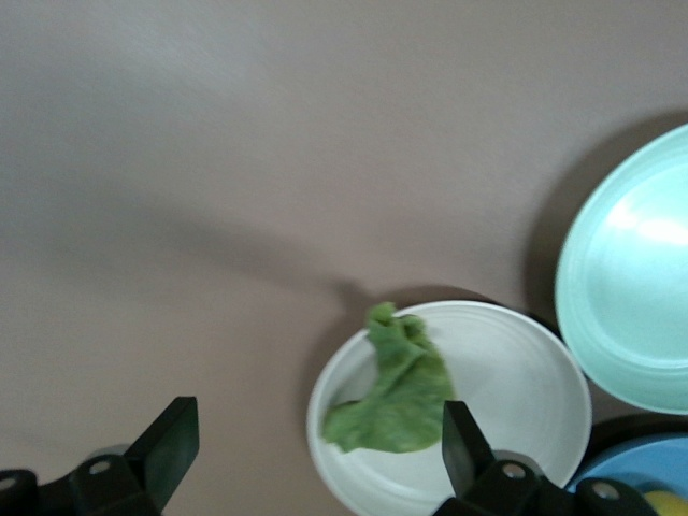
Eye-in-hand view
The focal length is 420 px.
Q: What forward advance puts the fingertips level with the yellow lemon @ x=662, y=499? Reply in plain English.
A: In the gripper's forward direction, the gap from the tips to the yellow lemon @ x=662, y=499 measures 0.141 m.
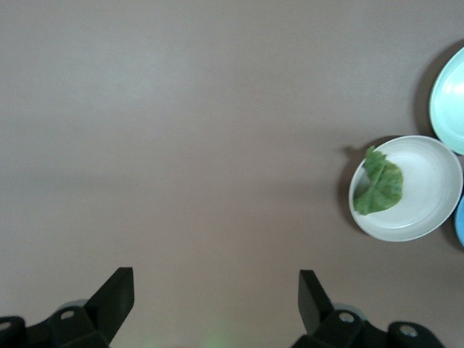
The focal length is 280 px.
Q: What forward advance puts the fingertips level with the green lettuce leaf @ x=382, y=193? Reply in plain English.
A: In the gripper's forward direction, the gap from the tips to the green lettuce leaf @ x=382, y=193 measures 0.351 m.
